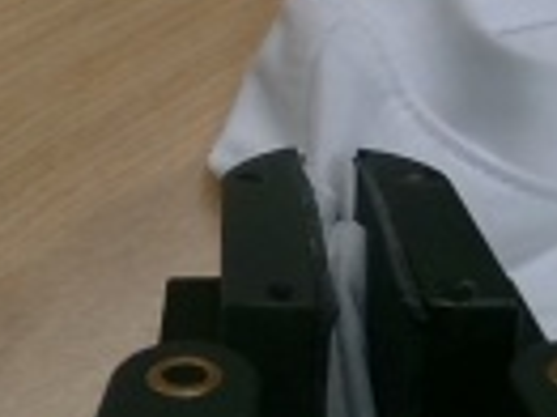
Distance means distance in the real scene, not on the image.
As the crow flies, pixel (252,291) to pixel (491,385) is 2 cm.
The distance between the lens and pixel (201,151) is 12 cm.
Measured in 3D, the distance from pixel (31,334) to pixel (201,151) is 3 cm.
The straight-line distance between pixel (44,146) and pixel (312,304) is 6 cm.
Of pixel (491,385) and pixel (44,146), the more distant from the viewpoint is pixel (44,146).
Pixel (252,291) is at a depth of 8 cm.
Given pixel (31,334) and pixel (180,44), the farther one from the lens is pixel (180,44).
